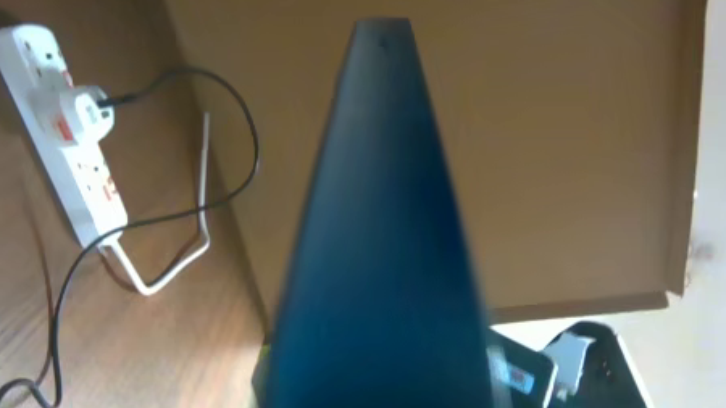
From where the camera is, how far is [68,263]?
0.500 metres

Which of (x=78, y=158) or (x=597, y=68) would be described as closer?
(x=78, y=158)

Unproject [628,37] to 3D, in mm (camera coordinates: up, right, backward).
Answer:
(250, 400, -786)

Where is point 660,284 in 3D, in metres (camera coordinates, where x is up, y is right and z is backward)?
(-0.150, 0.554, -0.943)

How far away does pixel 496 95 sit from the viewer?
0.832m

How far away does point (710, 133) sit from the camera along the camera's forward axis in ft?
7.705

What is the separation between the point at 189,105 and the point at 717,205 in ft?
8.497

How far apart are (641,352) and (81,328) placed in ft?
9.915

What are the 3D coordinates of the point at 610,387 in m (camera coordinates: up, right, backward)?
(-0.091, 0.122, -0.248)

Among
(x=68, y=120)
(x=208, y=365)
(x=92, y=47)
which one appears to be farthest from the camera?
(x=208, y=365)

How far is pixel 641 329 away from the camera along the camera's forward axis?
9.052 feet

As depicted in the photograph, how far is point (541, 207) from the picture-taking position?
2.948 feet

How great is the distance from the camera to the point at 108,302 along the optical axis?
0.551 meters

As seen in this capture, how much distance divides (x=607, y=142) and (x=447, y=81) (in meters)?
0.282

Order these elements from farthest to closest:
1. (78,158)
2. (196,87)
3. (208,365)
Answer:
(196,87) → (208,365) → (78,158)

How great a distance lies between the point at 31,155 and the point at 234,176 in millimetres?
459

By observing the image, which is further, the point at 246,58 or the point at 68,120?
the point at 246,58

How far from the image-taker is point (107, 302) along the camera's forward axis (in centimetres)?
54.8

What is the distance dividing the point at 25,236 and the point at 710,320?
318.8 centimetres

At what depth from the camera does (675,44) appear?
0.782 meters

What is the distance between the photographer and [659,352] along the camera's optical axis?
2.804 m

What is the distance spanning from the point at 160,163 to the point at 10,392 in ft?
1.212

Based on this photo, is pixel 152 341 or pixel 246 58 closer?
pixel 152 341
